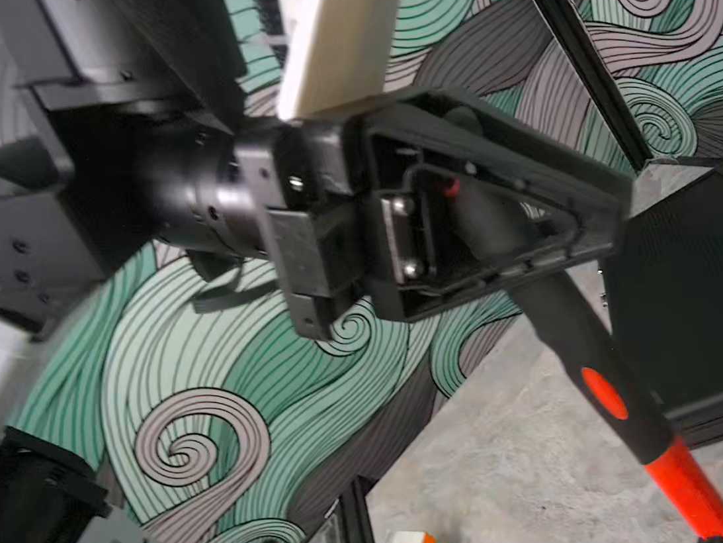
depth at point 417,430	76.6 centimetres
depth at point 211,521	73.8 centimetres
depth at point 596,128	72.3 centimetres
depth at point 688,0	46.3 centimetres
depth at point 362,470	76.1 centimetres
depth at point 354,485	74.3 centimetres
